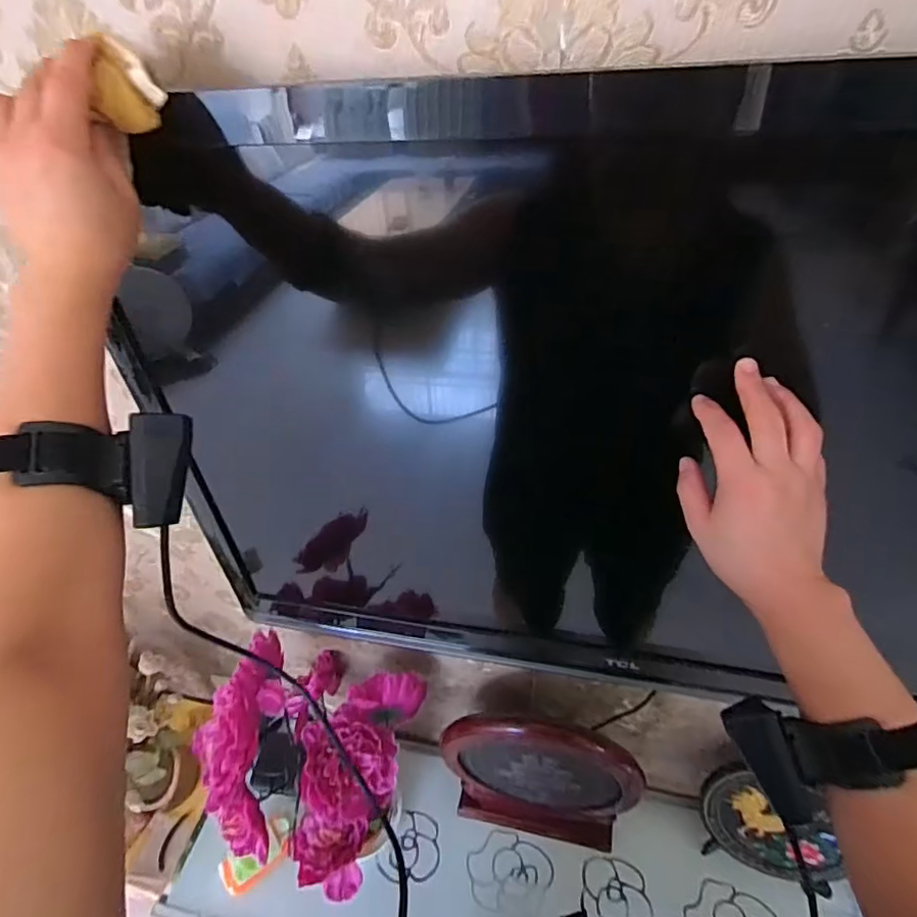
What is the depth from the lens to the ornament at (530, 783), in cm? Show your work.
Edge pixels: (439, 747), (641, 799)
Actual size across the line of sight ≈ 31.7 cm
Size in the image = √((641 − 439)² + (799 − 747)²) = 209 px
Focal length ≈ 570 px
Distance = focal length × actual size ÷ size in the image = 570 × 31.7 ÷ 209 = 86.5 cm
